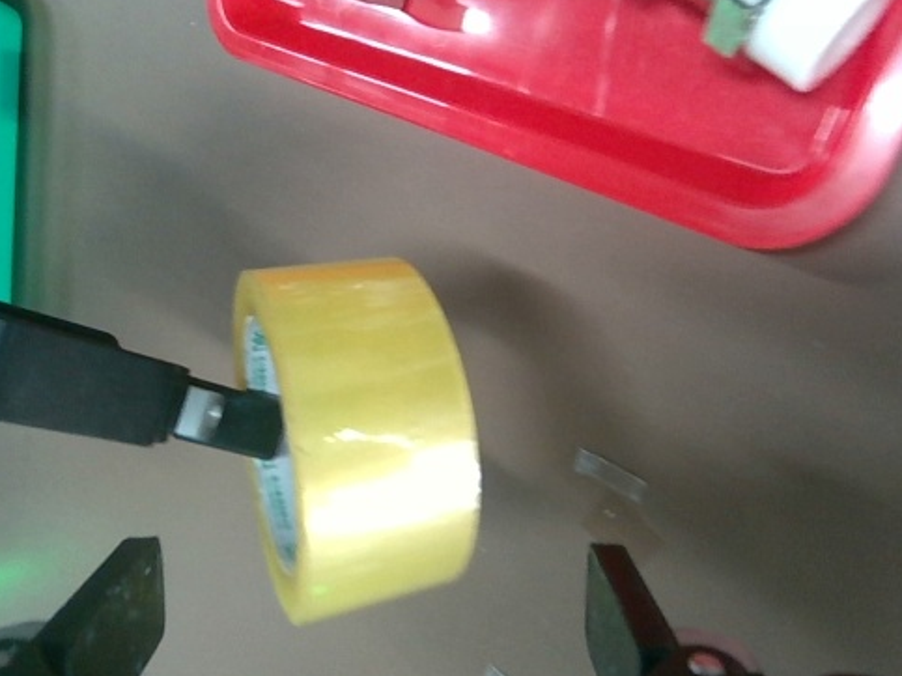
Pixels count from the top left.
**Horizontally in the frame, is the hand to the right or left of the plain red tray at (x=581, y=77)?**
left

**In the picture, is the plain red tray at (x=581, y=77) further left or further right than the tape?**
right

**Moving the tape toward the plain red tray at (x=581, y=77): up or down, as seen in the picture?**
up

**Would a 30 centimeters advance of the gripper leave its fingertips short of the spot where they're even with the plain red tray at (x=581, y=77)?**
no

